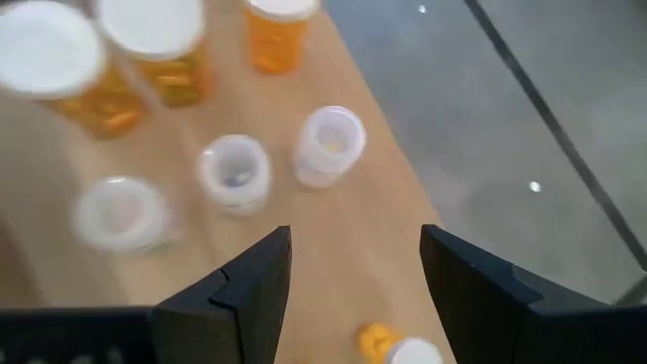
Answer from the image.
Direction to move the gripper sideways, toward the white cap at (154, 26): left.
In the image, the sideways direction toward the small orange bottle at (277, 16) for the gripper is left.
